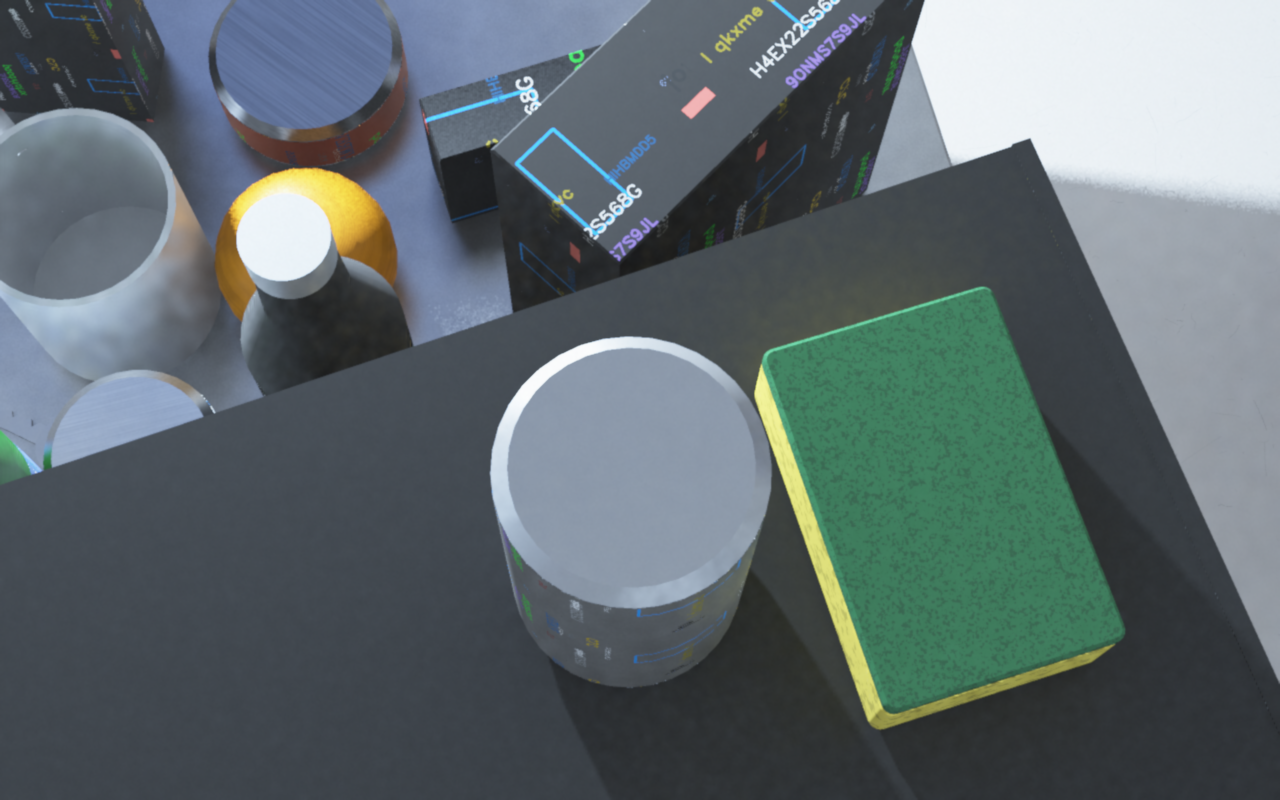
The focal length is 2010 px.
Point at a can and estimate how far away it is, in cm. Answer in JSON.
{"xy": [629, 507], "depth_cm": 46.6}
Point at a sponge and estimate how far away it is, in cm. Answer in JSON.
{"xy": [934, 507], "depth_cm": 55.6}
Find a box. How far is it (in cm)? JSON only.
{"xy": [696, 135], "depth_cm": 67.6}
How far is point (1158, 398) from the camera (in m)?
1.746
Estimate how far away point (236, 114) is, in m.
0.874
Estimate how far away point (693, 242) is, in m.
0.720
